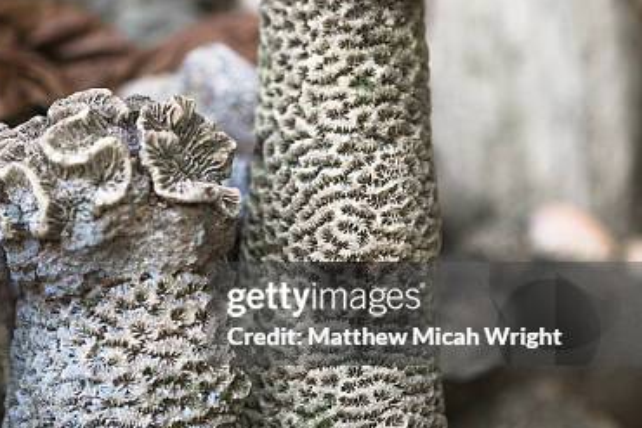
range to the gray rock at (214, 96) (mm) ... 588
